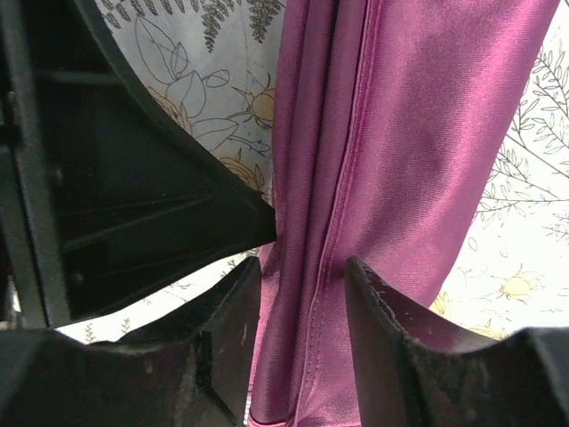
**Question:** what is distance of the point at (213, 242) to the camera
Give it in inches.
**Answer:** 5.2 in

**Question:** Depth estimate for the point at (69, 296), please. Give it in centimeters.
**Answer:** 9.8 cm

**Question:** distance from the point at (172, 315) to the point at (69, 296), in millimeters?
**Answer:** 29 mm

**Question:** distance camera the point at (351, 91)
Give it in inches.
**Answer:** 5.3 in

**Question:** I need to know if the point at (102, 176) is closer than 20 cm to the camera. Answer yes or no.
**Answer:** Yes

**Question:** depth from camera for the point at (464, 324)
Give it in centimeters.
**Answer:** 18.4 cm

